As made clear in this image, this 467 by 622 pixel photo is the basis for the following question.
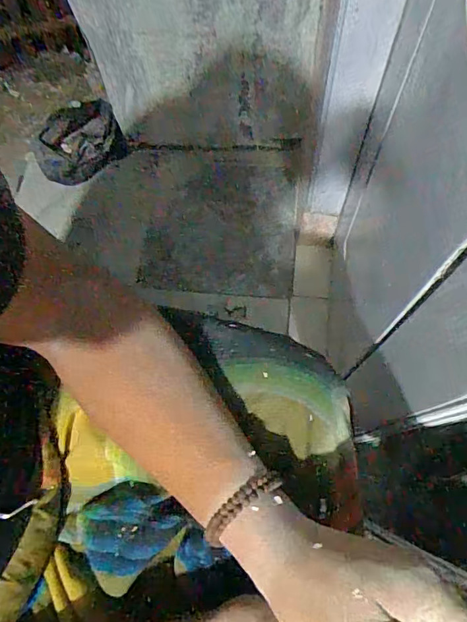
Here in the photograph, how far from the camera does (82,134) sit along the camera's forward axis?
1.346 meters

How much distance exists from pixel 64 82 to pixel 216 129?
2.287ft

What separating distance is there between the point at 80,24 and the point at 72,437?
1.143 metres

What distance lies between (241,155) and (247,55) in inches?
12.86

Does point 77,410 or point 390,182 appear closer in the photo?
point 77,410

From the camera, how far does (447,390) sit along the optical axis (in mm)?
308

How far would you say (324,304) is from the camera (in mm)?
1113

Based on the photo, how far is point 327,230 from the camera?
1066 millimetres

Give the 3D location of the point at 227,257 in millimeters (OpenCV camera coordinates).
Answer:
(-15, -148, 1187)

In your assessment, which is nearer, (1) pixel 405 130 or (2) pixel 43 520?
(2) pixel 43 520

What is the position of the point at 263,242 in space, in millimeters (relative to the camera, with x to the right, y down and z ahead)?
(81, -186, 1170)

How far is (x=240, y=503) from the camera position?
0.817 feet

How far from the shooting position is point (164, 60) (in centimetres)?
111.9

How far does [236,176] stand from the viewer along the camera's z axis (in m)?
1.295

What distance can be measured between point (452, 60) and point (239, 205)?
699mm

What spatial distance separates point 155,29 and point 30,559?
1.140 metres

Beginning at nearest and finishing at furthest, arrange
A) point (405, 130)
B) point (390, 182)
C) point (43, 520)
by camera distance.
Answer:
point (43, 520) → point (405, 130) → point (390, 182)

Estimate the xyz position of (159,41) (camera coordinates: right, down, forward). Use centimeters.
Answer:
(-18.5, -67.0, 107.6)

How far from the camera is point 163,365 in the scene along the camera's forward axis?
0.302 m

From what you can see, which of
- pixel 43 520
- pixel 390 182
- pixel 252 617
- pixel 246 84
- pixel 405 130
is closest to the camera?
pixel 252 617

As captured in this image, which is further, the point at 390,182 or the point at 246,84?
the point at 246,84

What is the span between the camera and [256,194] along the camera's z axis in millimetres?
1263

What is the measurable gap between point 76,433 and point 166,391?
0.429ft
